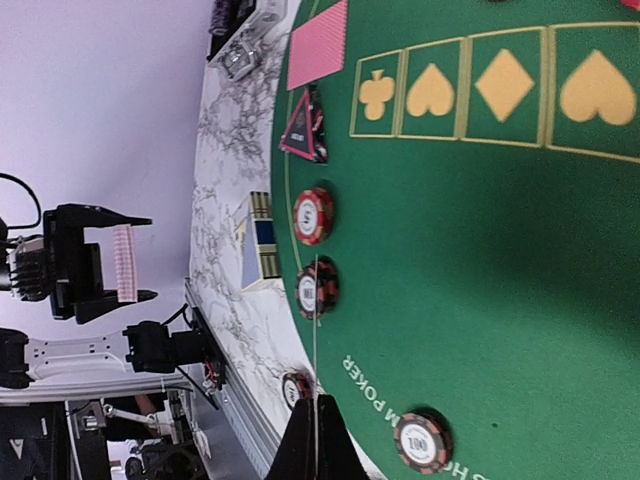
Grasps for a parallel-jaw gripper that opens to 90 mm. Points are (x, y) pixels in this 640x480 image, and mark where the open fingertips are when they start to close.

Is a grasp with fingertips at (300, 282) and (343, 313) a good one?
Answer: Yes

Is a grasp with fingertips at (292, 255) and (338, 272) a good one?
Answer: No

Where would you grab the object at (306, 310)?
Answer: [[301, 247], [333, 343]]

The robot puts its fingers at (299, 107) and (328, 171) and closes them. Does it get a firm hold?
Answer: Yes

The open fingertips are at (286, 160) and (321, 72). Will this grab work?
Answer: Yes

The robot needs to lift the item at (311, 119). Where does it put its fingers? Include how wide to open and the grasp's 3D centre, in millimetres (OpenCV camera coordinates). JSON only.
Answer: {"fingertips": [[307, 174], [318, 71]], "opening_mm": 85, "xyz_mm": [1, -92, 266]}

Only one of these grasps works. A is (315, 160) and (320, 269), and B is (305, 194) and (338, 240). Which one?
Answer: B

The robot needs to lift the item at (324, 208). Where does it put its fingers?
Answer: [[313, 254], [327, 176]]

